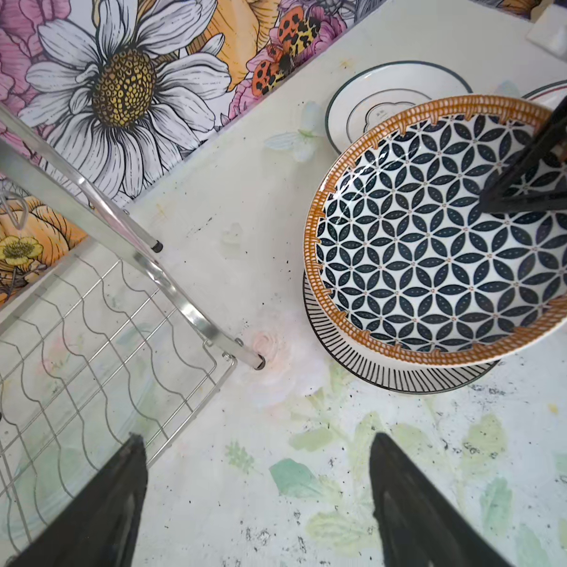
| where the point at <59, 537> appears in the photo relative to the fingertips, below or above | below |
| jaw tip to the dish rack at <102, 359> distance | 403 millimeters |
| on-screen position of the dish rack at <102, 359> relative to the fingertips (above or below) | above |
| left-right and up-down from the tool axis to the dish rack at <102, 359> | left by 208 millimeters, down by 203 millimeters |
